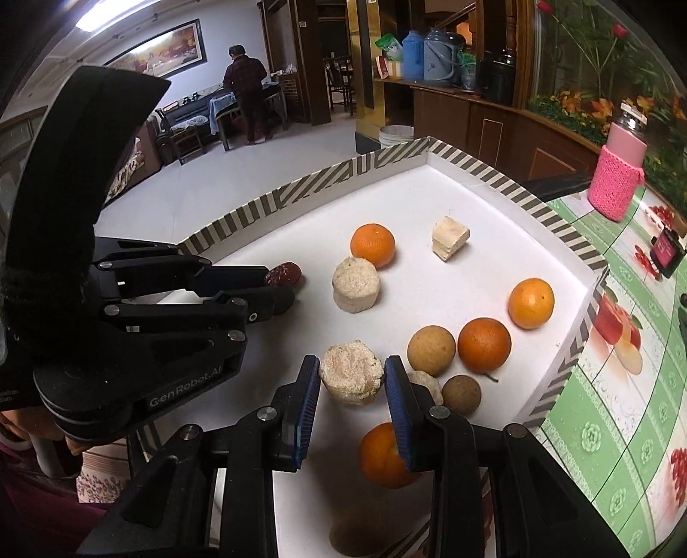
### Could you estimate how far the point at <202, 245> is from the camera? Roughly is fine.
About 17 cm.

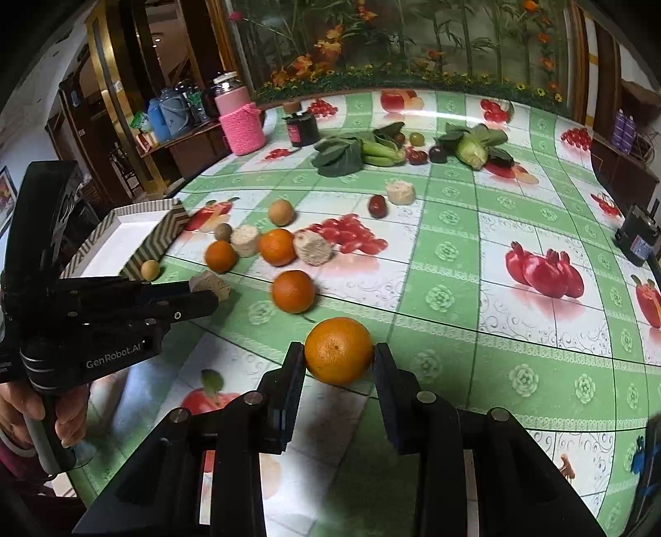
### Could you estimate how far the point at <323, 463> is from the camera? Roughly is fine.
About 11 cm.

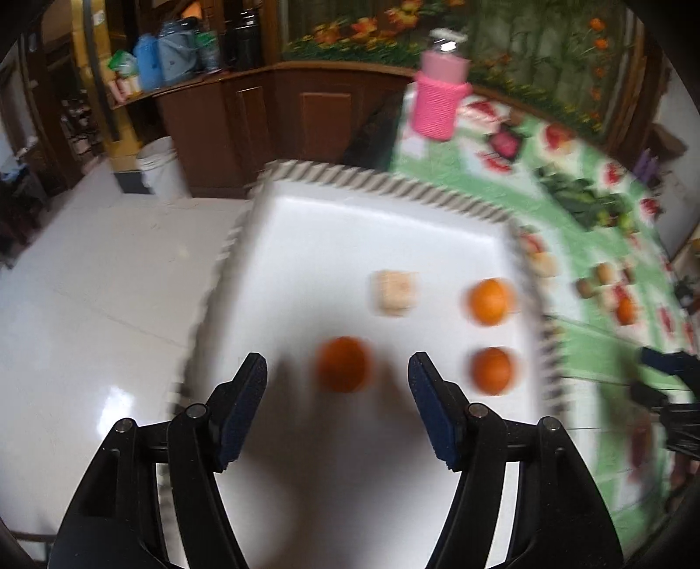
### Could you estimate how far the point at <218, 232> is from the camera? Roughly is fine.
About 127 cm.

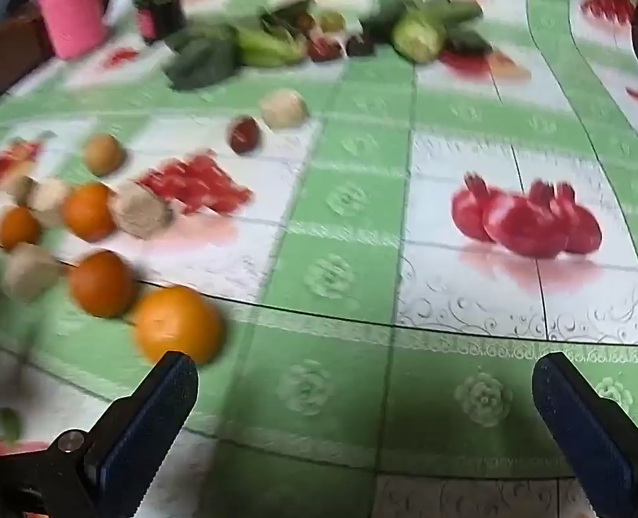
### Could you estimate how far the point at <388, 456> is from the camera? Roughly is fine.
About 13 cm.

